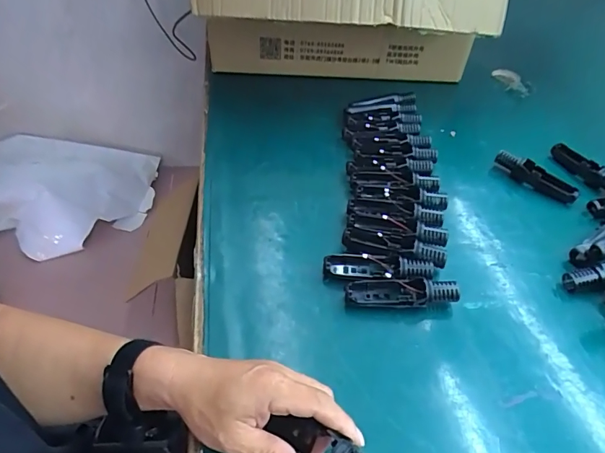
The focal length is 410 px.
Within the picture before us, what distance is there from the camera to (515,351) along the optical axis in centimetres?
42.5

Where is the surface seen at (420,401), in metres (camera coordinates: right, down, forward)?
(0.109, 0.162, 0.384)

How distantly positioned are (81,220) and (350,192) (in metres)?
1.268

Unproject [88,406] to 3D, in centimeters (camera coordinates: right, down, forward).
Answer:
(-18.6, 15.6, 36.0)

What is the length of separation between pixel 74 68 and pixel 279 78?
1.168 meters

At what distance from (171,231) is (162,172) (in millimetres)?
304

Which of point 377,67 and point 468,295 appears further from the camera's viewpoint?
point 377,67

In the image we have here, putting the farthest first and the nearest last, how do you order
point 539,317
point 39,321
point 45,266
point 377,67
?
point 45,266, point 377,67, point 539,317, point 39,321

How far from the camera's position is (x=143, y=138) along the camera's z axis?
5.528 ft

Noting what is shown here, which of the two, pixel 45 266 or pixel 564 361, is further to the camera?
pixel 45 266

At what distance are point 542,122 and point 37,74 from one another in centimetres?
175.2

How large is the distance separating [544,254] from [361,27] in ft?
1.449

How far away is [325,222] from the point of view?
0.539 m

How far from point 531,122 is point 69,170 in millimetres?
1556

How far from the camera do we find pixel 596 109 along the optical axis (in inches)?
44.44

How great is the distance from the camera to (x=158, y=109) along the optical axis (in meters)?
1.583

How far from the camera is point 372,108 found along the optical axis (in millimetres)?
719

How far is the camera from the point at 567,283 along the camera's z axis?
487 mm

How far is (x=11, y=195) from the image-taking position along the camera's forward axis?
144.1cm

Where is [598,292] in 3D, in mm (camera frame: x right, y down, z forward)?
(341, 76, 479)

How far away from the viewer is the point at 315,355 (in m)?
0.414

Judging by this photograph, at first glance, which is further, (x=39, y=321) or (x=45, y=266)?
(x=45, y=266)

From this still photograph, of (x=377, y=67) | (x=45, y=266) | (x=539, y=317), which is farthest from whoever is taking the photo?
(x=45, y=266)
